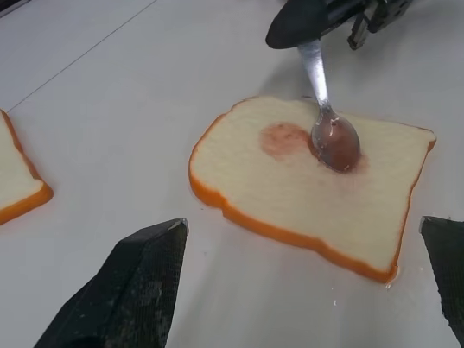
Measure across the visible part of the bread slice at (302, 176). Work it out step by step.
Physical size ≈ 13.4 cm
Endpoints: (195, 145), (408, 207)
Size in pixels = √((408 − 195)² + (207 − 145)²) = 222 px
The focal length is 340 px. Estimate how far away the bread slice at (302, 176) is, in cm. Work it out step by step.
Distance from the camera = focal length × physical size ÷ size in pixels = 340 × 13.4 ÷ 222 = 20.5 cm
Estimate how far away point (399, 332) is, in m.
0.155
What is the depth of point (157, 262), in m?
0.077
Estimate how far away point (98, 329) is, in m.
0.057
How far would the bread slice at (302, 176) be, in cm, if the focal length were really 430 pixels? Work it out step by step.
Distance from the camera = focal length × physical size ÷ size in pixels = 430 × 13.4 ÷ 222 = 26.0 cm
